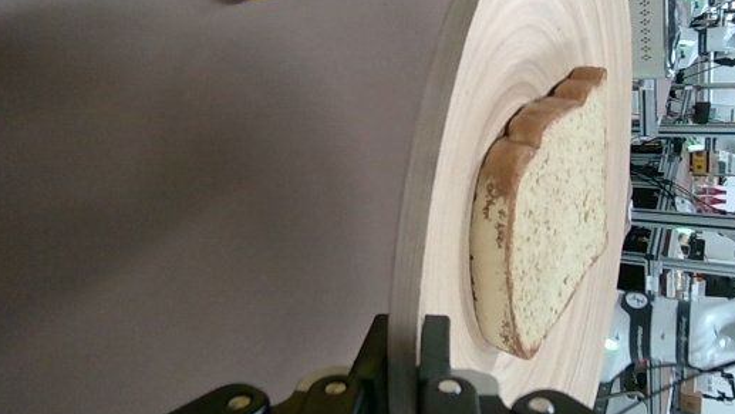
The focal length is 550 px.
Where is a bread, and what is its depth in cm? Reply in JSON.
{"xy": [540, 218], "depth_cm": 24.0}
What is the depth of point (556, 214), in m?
0.254
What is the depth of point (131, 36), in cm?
26.3
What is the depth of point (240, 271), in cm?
32.8
